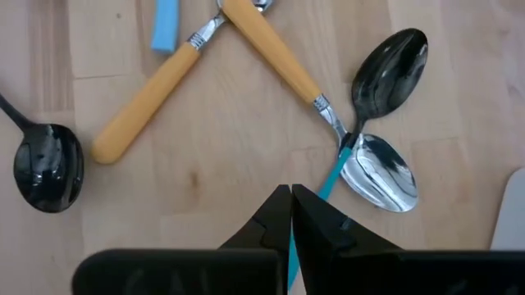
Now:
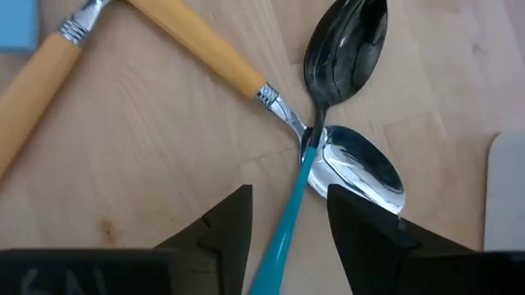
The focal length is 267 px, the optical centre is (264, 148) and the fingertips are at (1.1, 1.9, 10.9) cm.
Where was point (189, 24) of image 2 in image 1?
[274, 44]
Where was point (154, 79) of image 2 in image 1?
[242, 79]
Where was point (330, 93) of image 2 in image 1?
[370, 109]
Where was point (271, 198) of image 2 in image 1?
[310, 182]
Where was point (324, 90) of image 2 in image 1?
[365, 106]
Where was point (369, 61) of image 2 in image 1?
[405, 90]
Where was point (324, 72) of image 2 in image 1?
[367, 93]
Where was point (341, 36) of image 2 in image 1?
[383, 69]
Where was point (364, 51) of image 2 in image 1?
[401, 82]
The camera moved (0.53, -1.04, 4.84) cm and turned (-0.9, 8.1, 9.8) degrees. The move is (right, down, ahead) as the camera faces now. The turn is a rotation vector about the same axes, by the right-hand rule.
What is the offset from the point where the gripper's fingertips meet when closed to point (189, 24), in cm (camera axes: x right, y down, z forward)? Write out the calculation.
In image 1: (274, 44)
Lens distortion: small
With the camera's turn undone = (274, 44) rotated by (0.9, -8.1, -9.8) degrees = (218, 41)
Parallax in x = 218 − 189 = 29 px
Pixels from centre = 218 − 264 = -46 px
Depth = (focal length × move right − pixels from centre × move ahead) ÷ parallax = (267 × 0.53 − (-46) × 4.84) ÷ 29 = (141.51 − (-222.64)) ÷ 29 = 364.15 ÷ 29 = 12.6 cm
Right of the camera = (x − centre x) × depth ÷ focal length = (189 − 264) × 12.6 ÷ 267 = -3.5 cm
Down from the camera = (y − centre y) × depth ÷ focal length = (24 − 148) × 12.6 ÷ 267 = -5.9 cm
Offset = (right, down, depth) − fingertips = (-3.5, -5.9, 12.6) − (1.1, 1.9, 10.9) = (-4.6, -7.8, 1.7) cm
If I closed now, would that point be between the fingertips? no
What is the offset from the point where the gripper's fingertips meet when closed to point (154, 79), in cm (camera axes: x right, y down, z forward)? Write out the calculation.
In image 1: (242, 79)
Lens distortion: small
With the camera's turn undone = (242, 79) rotated by (0.9, -8.1, -9.8) degrees = (191, 81)
Parallax in x = 191 − 154 = 37 px
Pixels from centre = 191 − 264 = -73 px
Depth = (focal length × move right − pixels from centre × move ahead) ÷ parallax = (267 × 0.53 − (-73) × 4.84) ÷ 37 = (141.51 − (-353.32)) ÷ 37 = 494.83 ÷ 37 = 13.4 cm
Right of the camera = (x − centre x) × depth ÷ focal length = (154 − 264) × 13.4 ÷ 267 = -5.5 cm
Down from the camera = (y − centre y) × depth ÷ focal length = (79 − 148) × 13.4 ÷ 267 = -3.5 cm
Offset = (right, down, depth) − fingertips = (-5.5, -3.5, 13.4) − (1.1, 1.9, 10.9) = (-6.6, -5.4, 2.5) cm
If I closed now, would that point be between the fingertips? no
